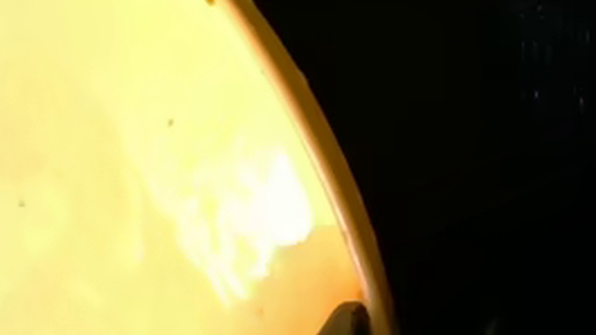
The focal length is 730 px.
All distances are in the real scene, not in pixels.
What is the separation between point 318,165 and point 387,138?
1.8cm

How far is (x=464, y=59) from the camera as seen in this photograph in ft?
0.322

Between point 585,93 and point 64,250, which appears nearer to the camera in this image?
point 585,93

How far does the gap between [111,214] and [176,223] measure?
0.012 m

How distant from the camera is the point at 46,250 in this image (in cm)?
12.4

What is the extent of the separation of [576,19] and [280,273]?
0.171ft

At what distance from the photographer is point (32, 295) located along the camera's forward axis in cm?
12.7

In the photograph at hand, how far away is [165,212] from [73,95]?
0.92 inches

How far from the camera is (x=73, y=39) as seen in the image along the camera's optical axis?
11.3cm

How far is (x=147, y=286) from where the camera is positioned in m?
0.115

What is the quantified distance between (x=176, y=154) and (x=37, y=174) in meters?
0.027

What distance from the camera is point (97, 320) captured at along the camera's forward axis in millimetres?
121

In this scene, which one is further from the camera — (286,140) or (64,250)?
(64,250)

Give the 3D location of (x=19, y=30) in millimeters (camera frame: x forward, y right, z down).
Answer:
(118, -43, -21)

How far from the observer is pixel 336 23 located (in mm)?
105

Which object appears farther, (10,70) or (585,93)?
(10,70)

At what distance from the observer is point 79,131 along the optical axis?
11.6 cm

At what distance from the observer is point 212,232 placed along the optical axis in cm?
10.7

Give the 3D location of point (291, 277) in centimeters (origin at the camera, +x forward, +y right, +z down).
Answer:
(10.1, -0.1, 1.5)

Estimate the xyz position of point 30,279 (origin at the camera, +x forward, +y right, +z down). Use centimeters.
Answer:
(12.7, -4.2, 1.8)
